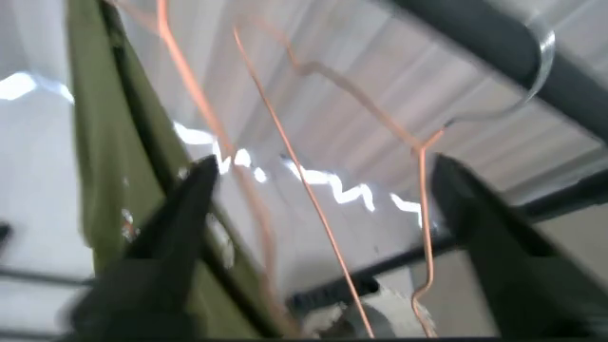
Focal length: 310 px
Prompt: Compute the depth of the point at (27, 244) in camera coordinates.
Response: I'd estimate 88.0 centimeters.

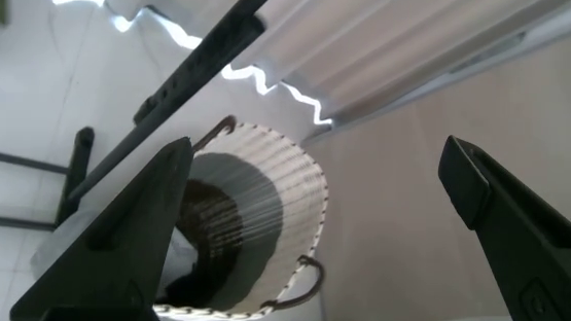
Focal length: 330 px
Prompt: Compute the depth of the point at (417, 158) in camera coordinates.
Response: I'd estimate 117.9 centimeters.

